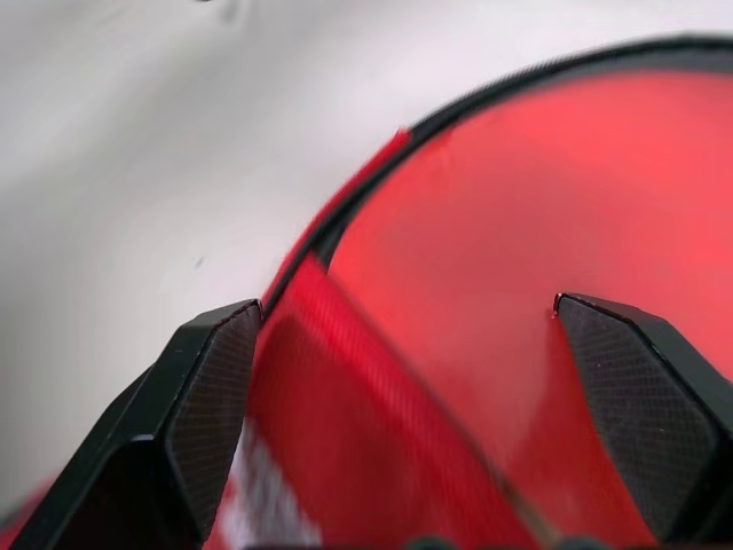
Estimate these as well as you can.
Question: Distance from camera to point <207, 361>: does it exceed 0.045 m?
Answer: Yes.

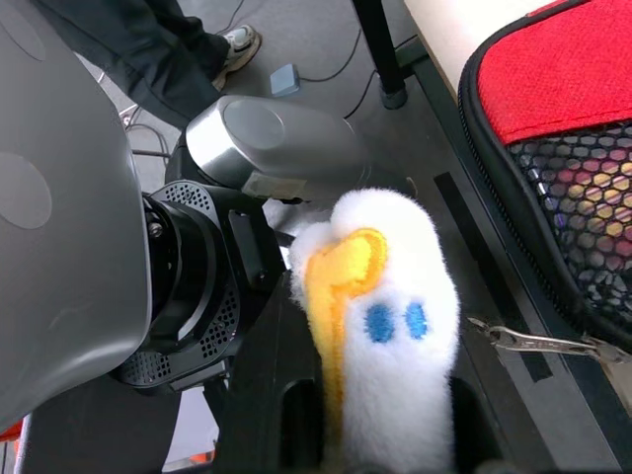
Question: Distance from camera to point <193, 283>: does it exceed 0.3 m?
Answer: No.

